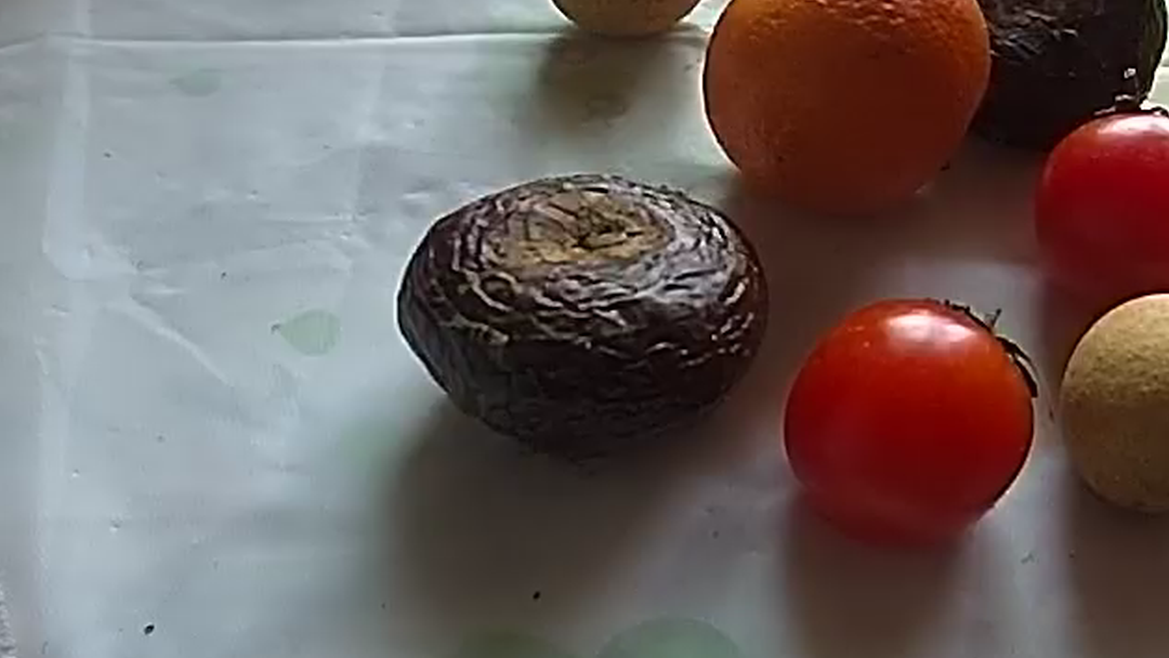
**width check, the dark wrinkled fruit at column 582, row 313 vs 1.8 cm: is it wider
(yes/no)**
Yes

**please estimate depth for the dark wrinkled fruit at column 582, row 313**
11.9 cm

